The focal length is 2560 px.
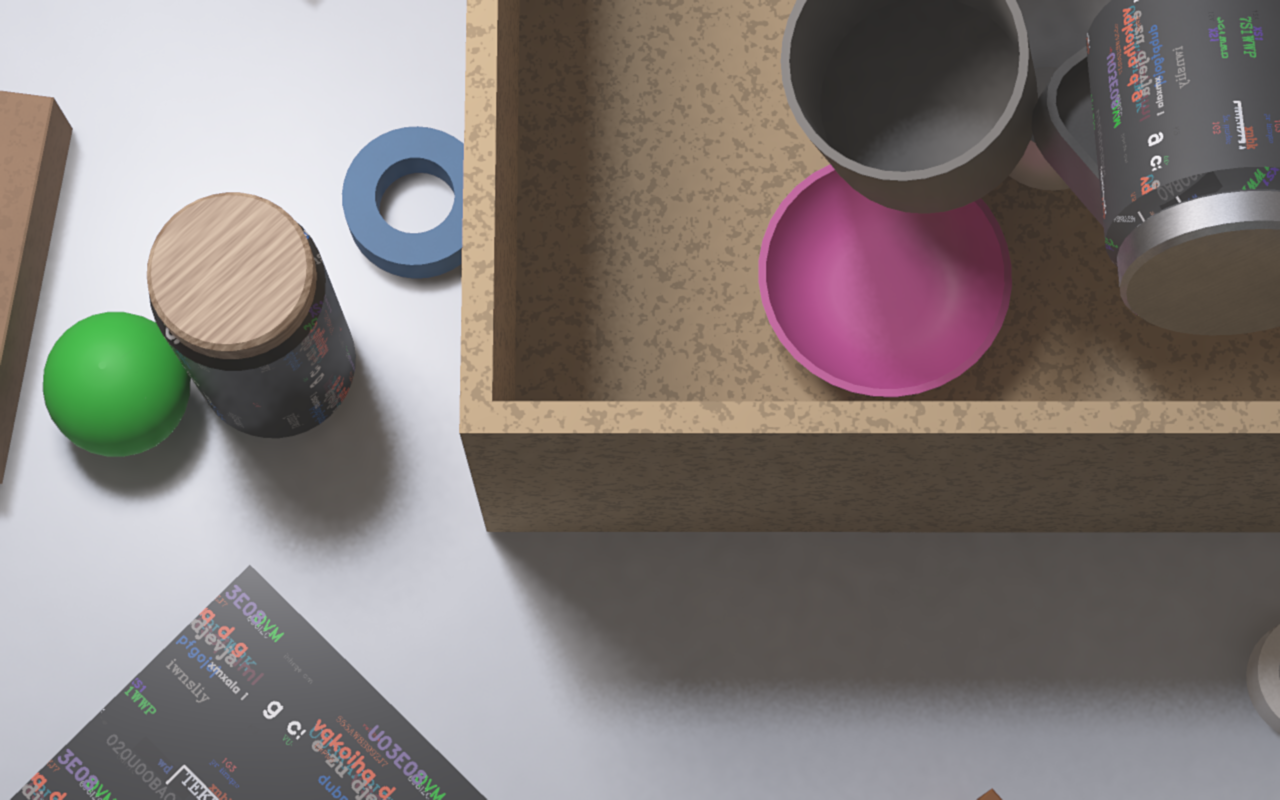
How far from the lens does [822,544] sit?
1.011 meters

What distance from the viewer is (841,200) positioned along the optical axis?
1.031 m

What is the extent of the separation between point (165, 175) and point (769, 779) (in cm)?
34.7

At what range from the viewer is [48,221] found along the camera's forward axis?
1.032 meters

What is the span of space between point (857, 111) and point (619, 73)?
12.3 cm

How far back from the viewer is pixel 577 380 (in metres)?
1.024

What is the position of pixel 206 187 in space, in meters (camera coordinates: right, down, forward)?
(-0.177, -0.087, 1.046)

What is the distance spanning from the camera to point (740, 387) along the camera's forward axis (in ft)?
3.358

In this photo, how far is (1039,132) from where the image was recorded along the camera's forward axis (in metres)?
0.930

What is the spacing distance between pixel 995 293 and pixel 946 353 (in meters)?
0.031

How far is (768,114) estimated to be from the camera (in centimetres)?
105.2

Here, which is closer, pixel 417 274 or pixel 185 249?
pixel 185 249

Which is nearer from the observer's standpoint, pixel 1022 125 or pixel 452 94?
pixel 1022 125

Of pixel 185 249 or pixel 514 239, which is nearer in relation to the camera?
pixel 185 249

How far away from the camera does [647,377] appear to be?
102.4 centimetres

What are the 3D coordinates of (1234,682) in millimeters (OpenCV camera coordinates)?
(232, 110, 998)

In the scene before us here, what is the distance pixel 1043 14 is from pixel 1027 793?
0.306 m
